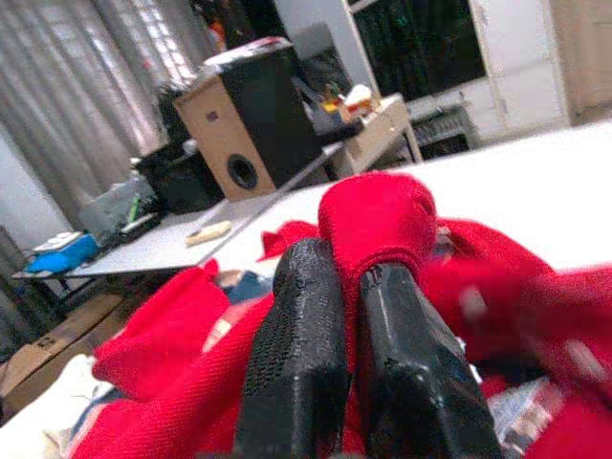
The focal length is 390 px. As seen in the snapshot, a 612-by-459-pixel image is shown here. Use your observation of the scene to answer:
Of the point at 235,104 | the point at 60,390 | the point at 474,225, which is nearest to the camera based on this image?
the point at 474,225

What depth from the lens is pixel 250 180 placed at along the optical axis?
1043 millimetres

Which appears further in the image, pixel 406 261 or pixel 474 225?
pixel 474 225

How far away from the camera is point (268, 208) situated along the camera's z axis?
924 mm

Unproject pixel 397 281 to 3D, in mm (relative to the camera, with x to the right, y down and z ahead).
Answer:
(17, 10, 71)

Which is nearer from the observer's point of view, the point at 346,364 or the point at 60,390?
the point at 346,364

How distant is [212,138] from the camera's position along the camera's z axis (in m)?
1.034

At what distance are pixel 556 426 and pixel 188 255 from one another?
79.1cm

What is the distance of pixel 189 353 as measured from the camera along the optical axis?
275 millimetres

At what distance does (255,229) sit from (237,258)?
0.126m

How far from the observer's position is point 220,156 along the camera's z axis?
3.457 feet

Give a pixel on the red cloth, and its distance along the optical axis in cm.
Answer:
[378,209], 9.0 cm

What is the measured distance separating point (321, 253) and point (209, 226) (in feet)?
3.102

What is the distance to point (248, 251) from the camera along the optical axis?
0.739m

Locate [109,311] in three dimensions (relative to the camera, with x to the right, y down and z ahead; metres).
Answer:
(-0.615, 0.259, 1.203)

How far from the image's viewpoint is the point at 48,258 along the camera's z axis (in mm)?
1199

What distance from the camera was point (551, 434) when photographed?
17.2cm

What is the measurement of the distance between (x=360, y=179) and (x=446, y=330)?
0.049 meters
